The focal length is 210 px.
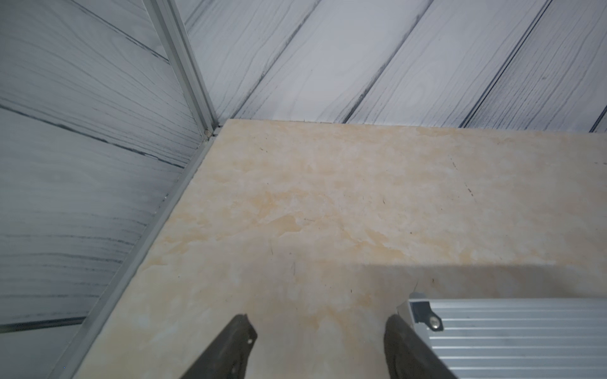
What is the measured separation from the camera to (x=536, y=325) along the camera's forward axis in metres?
0.139

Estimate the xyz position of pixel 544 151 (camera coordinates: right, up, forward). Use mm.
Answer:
(380, 77, 345)

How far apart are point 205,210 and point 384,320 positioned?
0.235 m

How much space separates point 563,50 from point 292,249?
1.572ft

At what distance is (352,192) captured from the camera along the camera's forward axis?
0.289 metres

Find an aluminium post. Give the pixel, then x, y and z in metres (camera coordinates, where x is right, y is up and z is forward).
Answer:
(187, 71), at (-0.198, 0.194, 0.340)

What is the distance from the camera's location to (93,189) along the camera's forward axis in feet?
0.798

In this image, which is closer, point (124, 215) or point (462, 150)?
point (124, 215)

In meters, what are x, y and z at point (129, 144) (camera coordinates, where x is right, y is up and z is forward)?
(-0.241, 0.071, 0.282)

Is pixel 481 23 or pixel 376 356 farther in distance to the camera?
pixel 481 23

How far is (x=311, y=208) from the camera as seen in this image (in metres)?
0.271

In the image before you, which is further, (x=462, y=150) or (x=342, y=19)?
(x=462, y=150)

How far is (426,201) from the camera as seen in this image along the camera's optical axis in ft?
0.923

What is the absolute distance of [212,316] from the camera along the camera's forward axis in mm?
195

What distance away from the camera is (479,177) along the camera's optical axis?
0.307 meters

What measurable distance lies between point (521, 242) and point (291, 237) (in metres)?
0.263

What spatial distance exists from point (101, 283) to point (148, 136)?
7.35 inches

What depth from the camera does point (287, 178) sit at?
30.5cm
